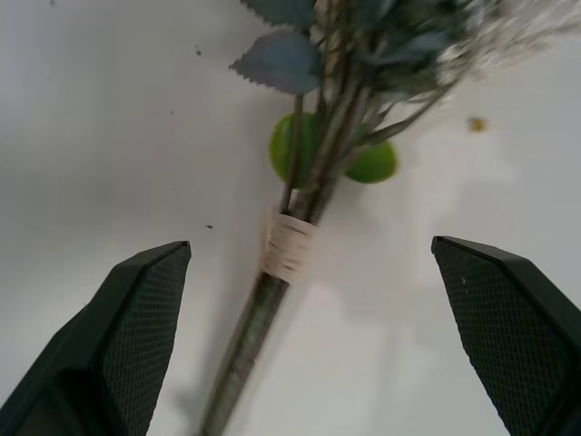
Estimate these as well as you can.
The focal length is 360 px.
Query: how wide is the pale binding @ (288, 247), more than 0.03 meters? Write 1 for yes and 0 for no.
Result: 0
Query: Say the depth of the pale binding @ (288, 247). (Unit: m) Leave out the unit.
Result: 0.133
